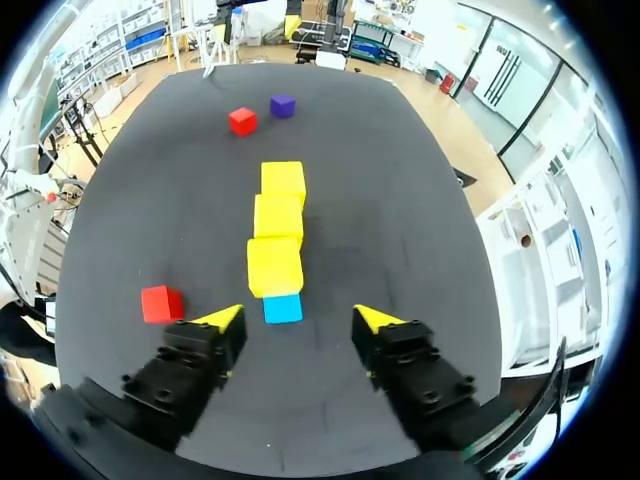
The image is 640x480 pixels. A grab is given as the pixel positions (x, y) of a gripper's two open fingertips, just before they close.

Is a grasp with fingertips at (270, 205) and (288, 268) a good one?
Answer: No

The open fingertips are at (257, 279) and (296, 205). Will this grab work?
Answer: No

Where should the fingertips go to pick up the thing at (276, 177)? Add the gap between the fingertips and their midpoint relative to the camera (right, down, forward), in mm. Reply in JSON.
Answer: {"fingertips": [[242, 232], [313, 236]], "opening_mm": 53, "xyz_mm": [-21, 1, 154]}

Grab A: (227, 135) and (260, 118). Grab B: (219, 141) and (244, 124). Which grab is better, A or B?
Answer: A

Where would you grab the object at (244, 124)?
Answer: [[216, 128], [269, 121]]

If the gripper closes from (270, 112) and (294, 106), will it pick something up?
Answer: Yes

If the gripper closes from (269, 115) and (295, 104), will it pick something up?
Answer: Yes

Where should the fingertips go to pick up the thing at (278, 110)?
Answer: [[264, 116], [297, 102]]

